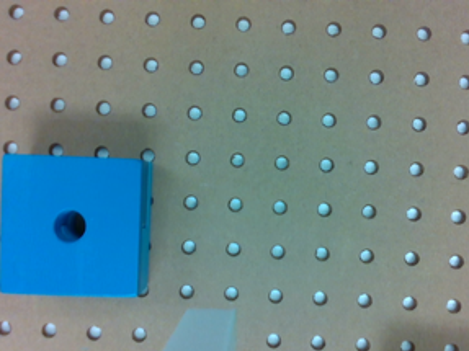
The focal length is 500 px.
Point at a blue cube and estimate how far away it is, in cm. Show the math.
Pixel: (72, 226)
Endpoints: (73, 294), (78, 157)
Size in pixels = sqrt((78 - 73)^2 + (294 - 157)^2) = 137 px
True size: about 6.9 cm
Depth = focal length * true size / size in pixels = 500 * 6.9 / 137 = 25.2 cm
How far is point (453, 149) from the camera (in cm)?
28.5
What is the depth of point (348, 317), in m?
0.286
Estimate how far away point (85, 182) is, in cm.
25.3
